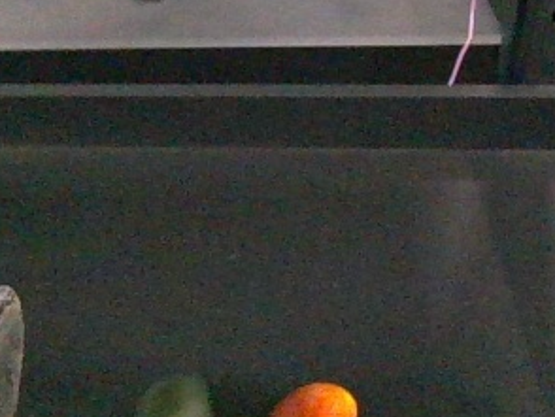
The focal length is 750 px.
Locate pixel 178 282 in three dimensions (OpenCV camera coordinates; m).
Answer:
(-0.089, 0.065, 0.680)

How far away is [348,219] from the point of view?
751 millimetres

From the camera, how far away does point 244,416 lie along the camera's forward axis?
0.560 meters

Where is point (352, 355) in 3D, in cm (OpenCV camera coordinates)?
(5.9, 11.6, 60.9)

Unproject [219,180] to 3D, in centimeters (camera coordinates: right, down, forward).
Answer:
(-6.2, -3.1, 80.5)

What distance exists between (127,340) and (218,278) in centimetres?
10.3

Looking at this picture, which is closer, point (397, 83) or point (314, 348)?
point (314, 348)

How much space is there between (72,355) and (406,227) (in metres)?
0.334

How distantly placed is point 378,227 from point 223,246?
15.2 centimetres

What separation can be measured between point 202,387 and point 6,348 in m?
0.460

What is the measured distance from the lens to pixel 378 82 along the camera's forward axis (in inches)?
36.12

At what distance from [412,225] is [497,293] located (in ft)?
0.367

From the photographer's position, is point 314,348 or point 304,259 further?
point 304,259

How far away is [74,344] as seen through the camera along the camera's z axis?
2.027ft

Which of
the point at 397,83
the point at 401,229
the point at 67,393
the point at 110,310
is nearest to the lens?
the point at 67,393

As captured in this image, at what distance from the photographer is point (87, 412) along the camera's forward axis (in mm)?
564

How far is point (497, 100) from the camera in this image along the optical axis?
32.15 inches

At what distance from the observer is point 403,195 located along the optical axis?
78.2 cm

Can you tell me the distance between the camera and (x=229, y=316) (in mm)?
644

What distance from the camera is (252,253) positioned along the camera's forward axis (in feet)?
2.330

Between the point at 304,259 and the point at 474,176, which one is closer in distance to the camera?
the point at 304,259

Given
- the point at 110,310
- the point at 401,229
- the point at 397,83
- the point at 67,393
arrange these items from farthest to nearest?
1. the point at 397,83
2. the point at 401,229
3. the point at 110,310
4. the point at 67,393

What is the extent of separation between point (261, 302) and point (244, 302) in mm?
15
